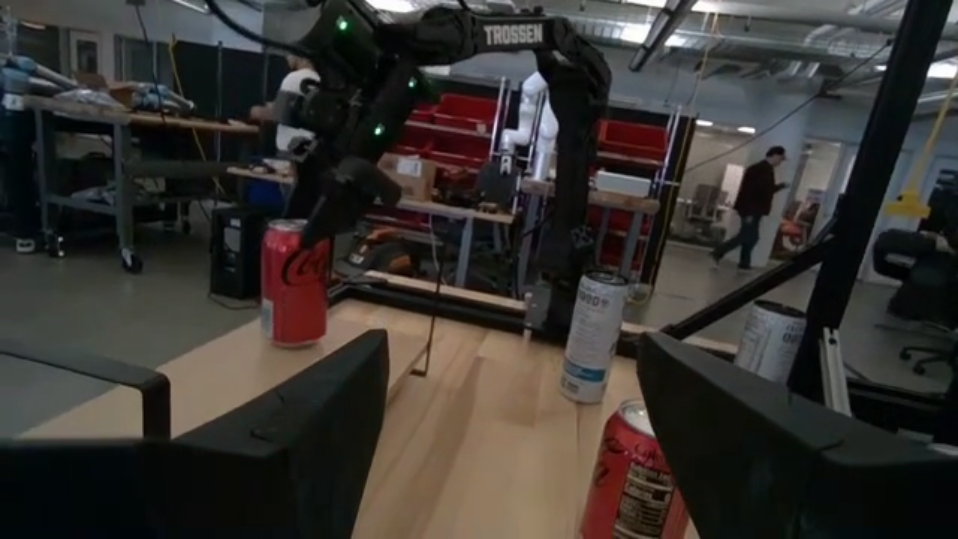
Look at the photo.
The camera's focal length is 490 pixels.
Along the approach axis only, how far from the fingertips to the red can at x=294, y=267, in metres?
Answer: around 0.362 metres
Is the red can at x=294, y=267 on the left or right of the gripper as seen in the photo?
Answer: left
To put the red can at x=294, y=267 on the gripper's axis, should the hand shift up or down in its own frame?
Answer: down
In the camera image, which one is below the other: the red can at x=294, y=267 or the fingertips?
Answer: the fingertips
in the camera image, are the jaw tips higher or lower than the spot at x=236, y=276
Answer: lower
